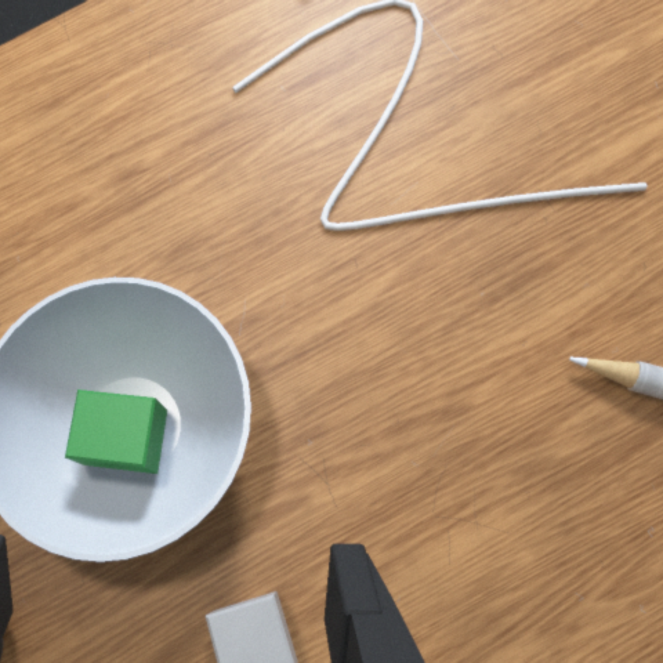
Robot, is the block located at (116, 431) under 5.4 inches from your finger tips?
no
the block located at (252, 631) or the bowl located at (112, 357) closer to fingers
the block
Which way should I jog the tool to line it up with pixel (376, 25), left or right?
right
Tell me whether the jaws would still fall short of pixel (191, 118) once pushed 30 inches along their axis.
no
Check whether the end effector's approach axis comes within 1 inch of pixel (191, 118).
no
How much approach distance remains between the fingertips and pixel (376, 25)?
about 16.0 inches
